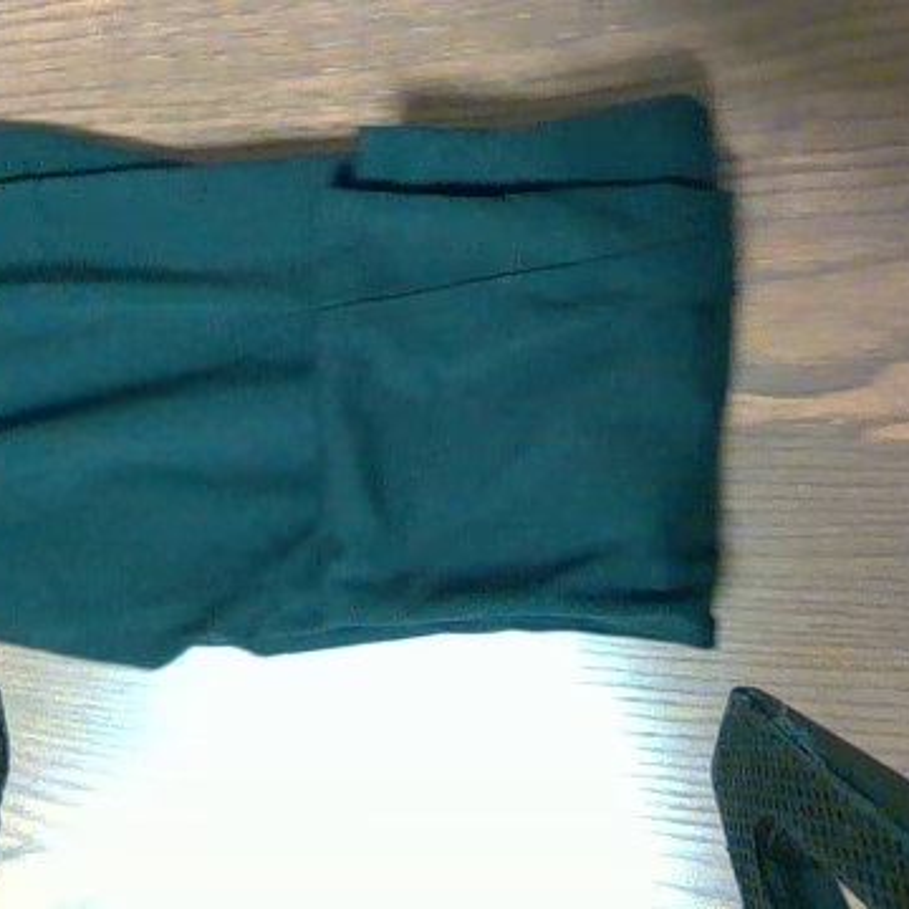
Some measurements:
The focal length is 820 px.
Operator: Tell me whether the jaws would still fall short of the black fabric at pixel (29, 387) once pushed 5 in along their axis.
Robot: Yes.
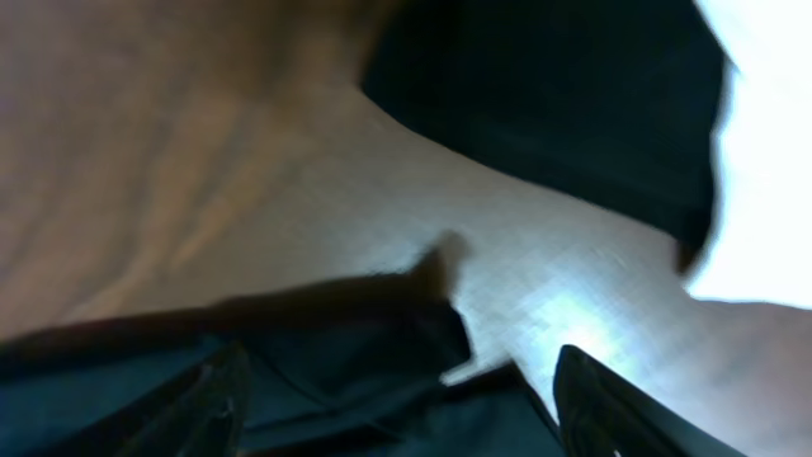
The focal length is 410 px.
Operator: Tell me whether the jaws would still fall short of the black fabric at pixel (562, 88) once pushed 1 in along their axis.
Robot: Yes.
